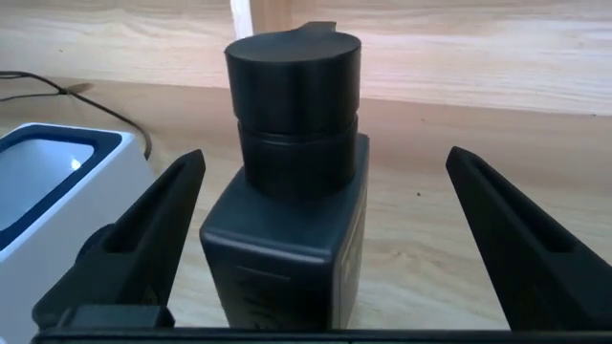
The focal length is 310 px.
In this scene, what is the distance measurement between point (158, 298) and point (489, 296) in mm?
164

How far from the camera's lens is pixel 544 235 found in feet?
0.27

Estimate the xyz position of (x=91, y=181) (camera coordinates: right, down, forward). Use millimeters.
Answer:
(-110, 4, 159)

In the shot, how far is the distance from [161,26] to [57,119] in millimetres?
175

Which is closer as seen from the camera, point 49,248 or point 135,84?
point 49,248

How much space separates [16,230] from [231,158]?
16.7 centimetres

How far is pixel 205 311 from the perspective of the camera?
16.5 cm

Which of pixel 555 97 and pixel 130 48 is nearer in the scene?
pixel 555 97

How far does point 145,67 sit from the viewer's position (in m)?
0.45

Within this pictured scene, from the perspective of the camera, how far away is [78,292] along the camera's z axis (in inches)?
2.54

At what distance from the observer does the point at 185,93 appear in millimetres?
421

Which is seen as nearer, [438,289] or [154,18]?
[438,289]

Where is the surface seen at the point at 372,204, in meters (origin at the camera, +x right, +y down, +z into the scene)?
(0.049, 0.023, 0.227)

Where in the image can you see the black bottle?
[291,191]

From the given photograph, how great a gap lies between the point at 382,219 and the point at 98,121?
0.36m

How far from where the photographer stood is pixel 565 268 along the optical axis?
0.230 feet

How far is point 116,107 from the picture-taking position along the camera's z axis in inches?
15.73

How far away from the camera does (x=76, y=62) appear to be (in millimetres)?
484
